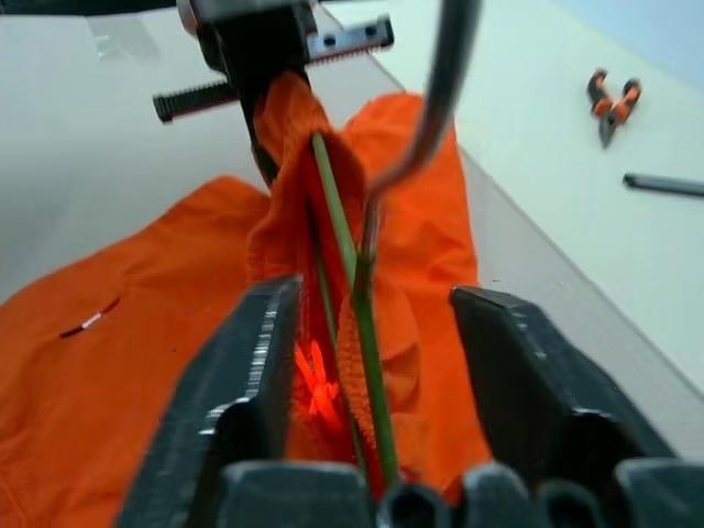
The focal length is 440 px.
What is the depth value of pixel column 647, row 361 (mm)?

275

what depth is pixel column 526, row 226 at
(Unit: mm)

349

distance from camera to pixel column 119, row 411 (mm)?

213

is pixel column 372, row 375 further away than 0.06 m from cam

Yes

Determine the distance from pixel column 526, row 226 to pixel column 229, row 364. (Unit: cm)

32.9

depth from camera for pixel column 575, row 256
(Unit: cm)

33.2

